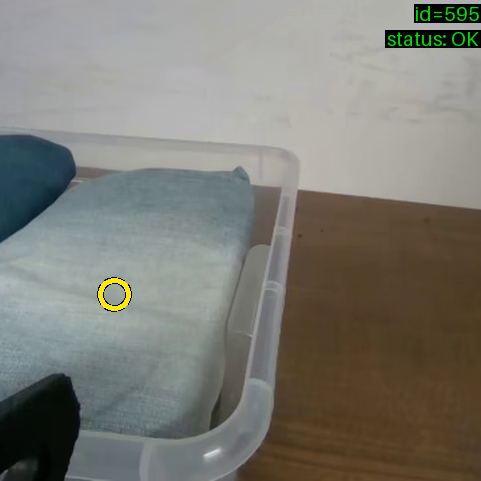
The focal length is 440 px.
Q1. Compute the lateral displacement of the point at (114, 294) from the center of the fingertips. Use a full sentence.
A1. The off-center distance of the point at (114, 294) from the gripper centerline is 3.6 inches left.

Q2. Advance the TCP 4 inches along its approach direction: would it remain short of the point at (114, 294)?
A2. Yep.

